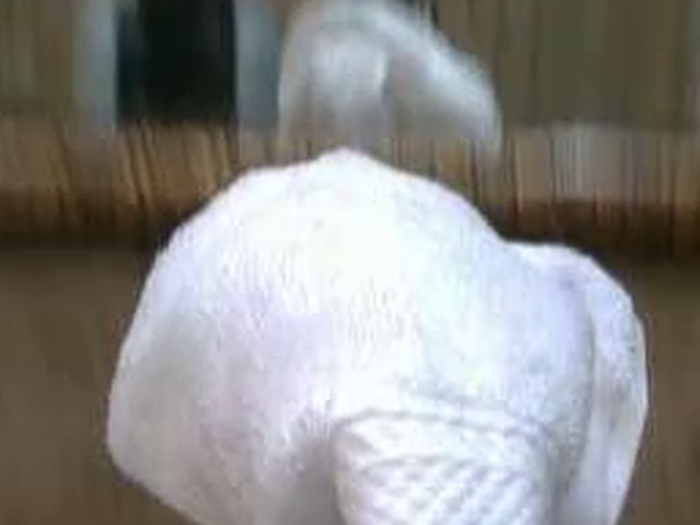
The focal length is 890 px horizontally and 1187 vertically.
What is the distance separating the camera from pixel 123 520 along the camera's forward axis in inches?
18.48

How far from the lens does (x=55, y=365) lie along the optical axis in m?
0.451

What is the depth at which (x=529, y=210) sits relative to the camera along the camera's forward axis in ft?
1.387

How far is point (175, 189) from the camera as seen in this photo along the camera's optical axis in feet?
1.401

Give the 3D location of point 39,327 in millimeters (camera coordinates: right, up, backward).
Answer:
(-151, -24, -448)

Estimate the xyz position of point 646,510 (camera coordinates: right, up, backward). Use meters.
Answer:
(0.158, -0.097, -0.455)

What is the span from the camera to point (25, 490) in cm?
46.4

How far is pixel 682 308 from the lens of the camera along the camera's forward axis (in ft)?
1.430

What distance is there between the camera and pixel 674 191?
425mm

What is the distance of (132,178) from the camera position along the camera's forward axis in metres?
0.433

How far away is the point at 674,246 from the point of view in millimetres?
429
